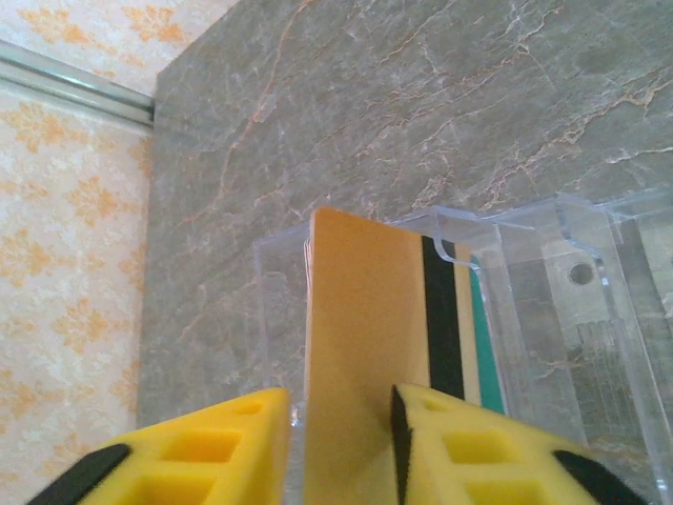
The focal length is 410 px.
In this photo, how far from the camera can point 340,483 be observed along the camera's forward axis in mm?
82

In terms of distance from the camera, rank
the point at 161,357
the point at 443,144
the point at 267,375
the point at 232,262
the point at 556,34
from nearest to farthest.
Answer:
the point at 556,34 → the point at 443,144 → the point at 267,375 → the point at 232,262 → the point at 161,357

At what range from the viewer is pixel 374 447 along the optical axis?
0.285ft

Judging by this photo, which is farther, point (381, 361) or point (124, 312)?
point (124, 312)

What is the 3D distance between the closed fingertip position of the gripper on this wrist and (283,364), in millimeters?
172

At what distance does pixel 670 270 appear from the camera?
13.1cm

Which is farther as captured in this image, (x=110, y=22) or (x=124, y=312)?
(x=124, y=312)

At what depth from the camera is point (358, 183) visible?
230mm

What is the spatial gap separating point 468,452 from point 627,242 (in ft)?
0.36

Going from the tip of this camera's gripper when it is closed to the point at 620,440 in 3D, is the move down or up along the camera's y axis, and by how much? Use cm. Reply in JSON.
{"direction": "down", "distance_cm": 2.7}

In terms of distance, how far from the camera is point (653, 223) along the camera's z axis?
135 mm

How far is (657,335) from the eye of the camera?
0.433 feet

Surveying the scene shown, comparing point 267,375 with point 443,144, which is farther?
point 267,375

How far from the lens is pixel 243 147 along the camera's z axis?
1.039ft

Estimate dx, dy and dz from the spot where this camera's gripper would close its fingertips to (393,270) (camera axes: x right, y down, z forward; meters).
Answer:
(0.014, -0.031, 0.005)

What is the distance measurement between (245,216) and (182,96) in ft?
0.59

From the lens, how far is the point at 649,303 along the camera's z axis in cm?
13.4

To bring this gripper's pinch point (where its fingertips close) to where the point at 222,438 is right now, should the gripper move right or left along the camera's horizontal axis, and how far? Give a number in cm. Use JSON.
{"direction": "left", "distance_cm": 2.0}

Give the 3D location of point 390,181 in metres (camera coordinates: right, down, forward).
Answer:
(0.031, -0.037, 0.214)

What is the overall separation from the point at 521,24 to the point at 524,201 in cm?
7.6

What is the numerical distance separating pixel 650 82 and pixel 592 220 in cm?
4.9

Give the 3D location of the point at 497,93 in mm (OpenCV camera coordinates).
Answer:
(72, -69, 178)

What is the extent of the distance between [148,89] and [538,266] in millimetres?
489

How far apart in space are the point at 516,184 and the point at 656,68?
0.186 feet

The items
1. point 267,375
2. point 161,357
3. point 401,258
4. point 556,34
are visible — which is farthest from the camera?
point 161,357

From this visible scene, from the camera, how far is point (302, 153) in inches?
10.50

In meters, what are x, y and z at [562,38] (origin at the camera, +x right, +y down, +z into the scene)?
(0.091, -0.085, 0.161)
